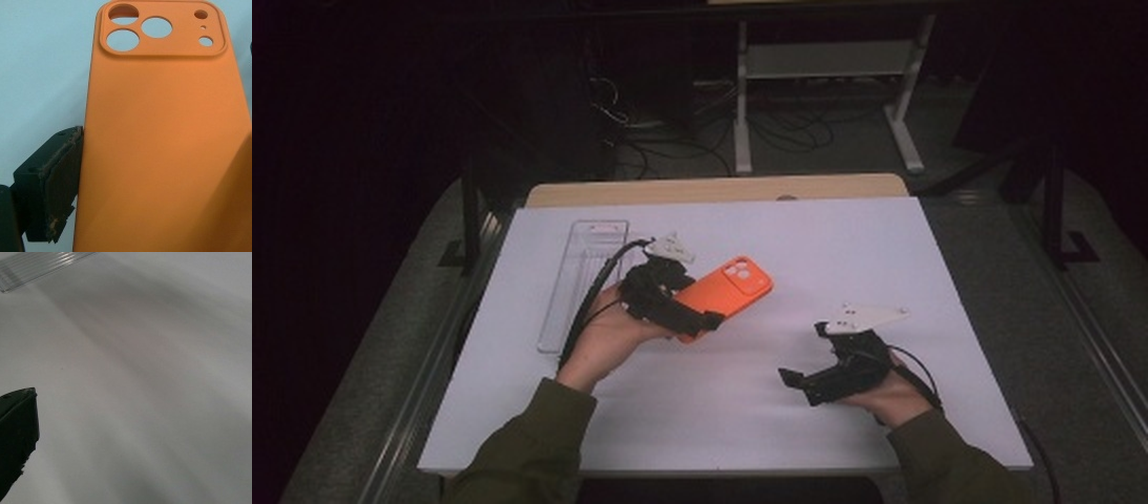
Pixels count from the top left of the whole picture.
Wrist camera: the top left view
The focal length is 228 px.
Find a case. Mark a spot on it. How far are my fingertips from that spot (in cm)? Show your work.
Where the fingertips would meet: at (171, 139), depth ≈ 11.2 cm
Case: at (165, 115), depth ≈ 8.7 cm
Forward = object depth − fingertip depth = 8.7 − 11.2 = -2.5 cm
Right of the fingertips ≈ -0.5 cm
Down from the fingertips ≈ -1.1 cm
Distance = √(forward² + right² + down²) = √((-2.5)² + (-0.5)² + (-1.1)²) = 2.8 cm
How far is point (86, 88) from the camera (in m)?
0.24
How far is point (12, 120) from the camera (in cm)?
21.4
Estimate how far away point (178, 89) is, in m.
0.09
